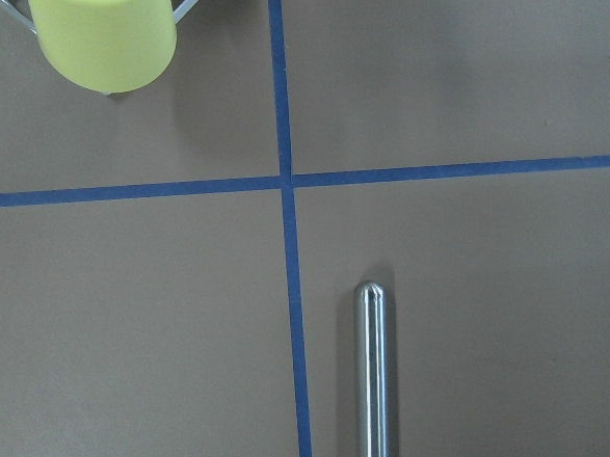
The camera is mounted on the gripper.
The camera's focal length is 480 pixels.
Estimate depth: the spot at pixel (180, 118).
Maybe 36.3 cm.
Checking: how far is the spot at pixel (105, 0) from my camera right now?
I'd estimate 22.6 cm.
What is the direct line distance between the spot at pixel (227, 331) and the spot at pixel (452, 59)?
Straight line: 27.3 cm.
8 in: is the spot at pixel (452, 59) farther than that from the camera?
yes
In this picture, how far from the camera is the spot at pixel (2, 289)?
Approximately 36.0 cm.
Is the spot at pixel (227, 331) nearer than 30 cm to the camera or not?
no
